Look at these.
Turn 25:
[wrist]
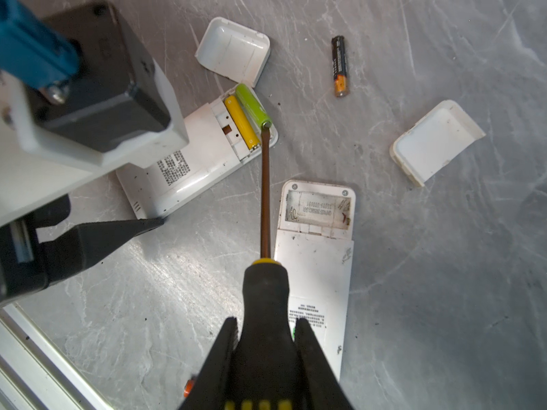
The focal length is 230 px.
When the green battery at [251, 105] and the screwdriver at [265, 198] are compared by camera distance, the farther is the green battery.
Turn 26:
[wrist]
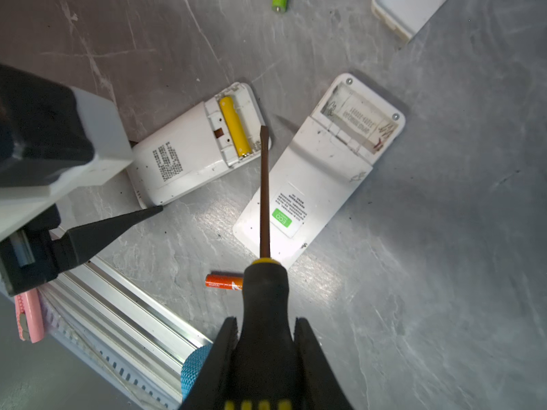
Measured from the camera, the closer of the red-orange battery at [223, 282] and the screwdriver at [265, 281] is the screwdriver.
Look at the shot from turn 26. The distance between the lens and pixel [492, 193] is 0.156 m.
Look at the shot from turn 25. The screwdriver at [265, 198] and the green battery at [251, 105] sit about 0.086 m from each other.
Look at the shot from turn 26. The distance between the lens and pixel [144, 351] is 0.255 m.
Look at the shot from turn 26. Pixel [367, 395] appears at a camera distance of 0.203 m.
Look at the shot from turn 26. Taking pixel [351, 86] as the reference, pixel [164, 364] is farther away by 0.104 m.
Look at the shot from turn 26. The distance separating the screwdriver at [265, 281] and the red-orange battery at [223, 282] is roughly 0.128 m.
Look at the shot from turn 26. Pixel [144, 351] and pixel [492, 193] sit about 0.342 m from each other.
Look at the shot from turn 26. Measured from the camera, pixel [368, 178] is 0.171 m away.
